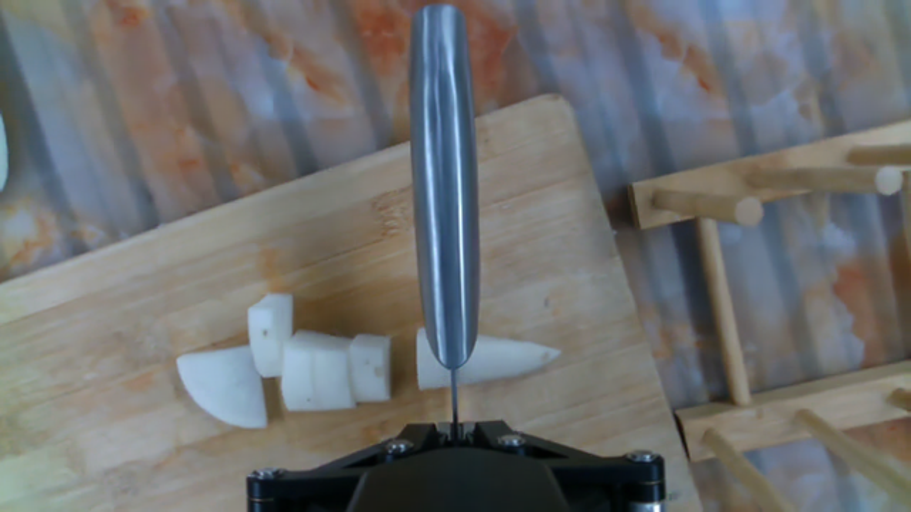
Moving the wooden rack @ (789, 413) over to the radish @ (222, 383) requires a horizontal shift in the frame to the left.
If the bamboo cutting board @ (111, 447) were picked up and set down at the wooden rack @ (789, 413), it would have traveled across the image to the right.
